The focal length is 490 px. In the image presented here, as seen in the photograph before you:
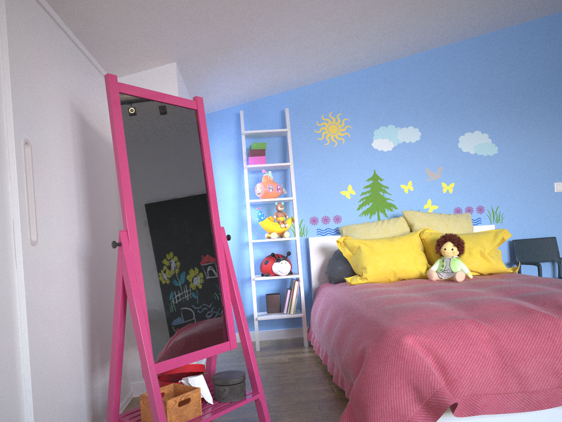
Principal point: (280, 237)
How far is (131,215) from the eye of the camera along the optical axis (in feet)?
5.95

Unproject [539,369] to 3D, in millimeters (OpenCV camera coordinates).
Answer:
(980, 500, 1845)

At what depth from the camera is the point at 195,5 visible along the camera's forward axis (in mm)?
2173

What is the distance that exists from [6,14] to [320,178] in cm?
275

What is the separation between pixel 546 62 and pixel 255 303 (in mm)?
3180

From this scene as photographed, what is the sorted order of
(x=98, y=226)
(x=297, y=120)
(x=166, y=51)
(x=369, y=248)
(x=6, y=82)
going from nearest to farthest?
(x=6, y=82) < (x=98, y=226) < (x=166, y=51) < (x=369, y=248) < (x=297, y=120)

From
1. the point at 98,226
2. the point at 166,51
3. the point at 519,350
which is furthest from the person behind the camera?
the point at 166,51

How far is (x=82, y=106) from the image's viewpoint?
2.18 meters

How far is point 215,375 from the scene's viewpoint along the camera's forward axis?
2053 mm

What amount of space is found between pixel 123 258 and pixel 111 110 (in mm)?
559

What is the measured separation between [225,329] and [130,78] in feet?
5.02

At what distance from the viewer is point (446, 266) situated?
3.24 metres

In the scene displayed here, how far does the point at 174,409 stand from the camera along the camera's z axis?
1.76 metres

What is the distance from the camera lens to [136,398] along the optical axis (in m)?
2.67

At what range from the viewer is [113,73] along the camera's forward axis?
8.61 ft

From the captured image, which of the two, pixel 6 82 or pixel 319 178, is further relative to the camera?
pixel 319 178

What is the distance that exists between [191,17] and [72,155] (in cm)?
86

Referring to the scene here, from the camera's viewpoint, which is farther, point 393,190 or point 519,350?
point 393,190

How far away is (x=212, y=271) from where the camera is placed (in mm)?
2113

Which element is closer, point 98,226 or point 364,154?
point 98,226

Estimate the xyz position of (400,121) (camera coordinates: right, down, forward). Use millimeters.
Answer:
(997, -964, 4042)

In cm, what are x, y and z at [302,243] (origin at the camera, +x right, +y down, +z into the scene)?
(17, 5, 398)

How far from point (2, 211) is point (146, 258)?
1.76 feet
